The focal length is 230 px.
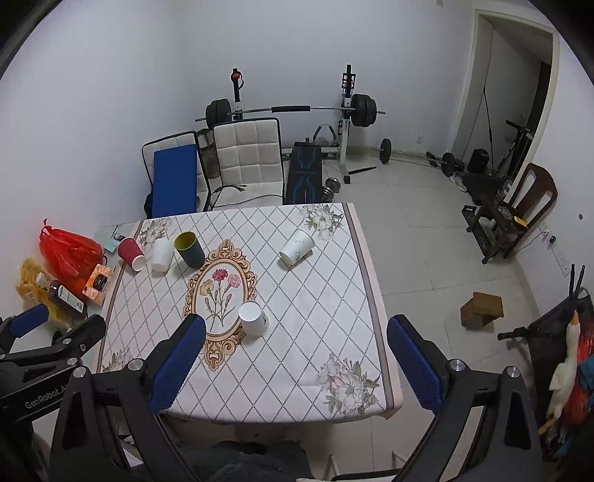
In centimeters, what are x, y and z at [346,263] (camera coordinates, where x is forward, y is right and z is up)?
(68.9, 15.6, -3.8)

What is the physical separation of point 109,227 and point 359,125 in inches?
83.33

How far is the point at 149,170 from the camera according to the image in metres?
1.272

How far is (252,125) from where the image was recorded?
120.3 centimetres

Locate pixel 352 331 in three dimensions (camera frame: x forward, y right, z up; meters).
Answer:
(0.560, 0.148, -0.209)

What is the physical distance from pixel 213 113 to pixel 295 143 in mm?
968

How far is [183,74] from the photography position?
1.484 m

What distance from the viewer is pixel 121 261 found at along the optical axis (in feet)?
2.312

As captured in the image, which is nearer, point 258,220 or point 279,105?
point 258,220

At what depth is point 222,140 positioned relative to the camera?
1.251 meters

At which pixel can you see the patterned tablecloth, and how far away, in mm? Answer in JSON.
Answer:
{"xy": [316, 334], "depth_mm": 559}

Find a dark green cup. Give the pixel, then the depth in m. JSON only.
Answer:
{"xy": [189, 249], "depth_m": 0.620}

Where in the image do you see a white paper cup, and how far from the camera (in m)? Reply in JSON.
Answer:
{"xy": [253, 318], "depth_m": 0.500}

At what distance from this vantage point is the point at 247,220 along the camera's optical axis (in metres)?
0.809

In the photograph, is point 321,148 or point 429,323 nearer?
point 429,323

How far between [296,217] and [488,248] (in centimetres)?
201.7

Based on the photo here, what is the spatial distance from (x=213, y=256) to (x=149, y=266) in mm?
253

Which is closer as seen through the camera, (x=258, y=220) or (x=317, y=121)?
(x=258, y=220)

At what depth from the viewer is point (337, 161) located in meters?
2.430

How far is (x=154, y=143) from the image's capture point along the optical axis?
3.858 ft

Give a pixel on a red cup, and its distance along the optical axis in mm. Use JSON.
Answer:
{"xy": [131, 253], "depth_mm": 654}

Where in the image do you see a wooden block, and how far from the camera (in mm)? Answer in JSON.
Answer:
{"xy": [482, 309], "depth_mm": 1099}
